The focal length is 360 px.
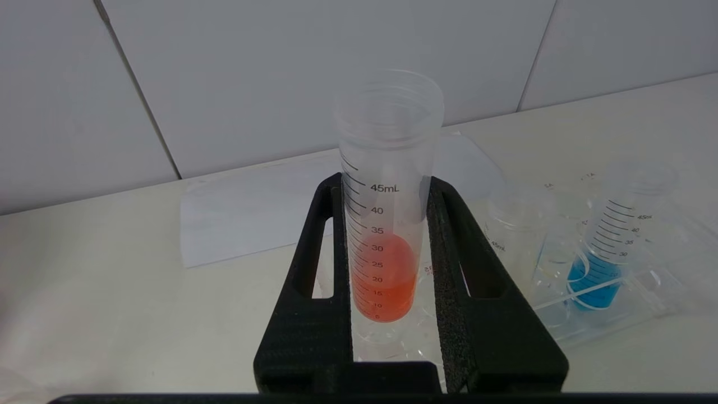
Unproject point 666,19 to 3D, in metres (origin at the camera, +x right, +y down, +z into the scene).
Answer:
(0.363, -0.210, 0.420)

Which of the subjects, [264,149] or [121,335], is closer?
[121,335]

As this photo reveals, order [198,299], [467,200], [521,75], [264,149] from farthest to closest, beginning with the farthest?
[521,75] > [264,149] > [467,200] > [198,299]

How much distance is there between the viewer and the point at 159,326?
0.259 metres

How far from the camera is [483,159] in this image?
0.380 meters

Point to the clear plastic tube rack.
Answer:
[645, 306]

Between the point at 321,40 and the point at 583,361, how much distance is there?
31.8cm

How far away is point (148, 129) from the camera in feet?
1.066

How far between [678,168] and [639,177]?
268mm

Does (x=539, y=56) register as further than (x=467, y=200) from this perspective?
Yes

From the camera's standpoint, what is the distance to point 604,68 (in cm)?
44.2

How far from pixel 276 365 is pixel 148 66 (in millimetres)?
302

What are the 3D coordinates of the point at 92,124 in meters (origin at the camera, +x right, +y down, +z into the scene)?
(-0.224, -0.064, 0.305)

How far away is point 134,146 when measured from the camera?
33.1 centimetres

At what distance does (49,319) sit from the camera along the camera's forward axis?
263 mm

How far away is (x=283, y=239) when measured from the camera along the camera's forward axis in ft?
1.021

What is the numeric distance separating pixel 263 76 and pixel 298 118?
2.15 inches

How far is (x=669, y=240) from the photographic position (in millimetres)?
310
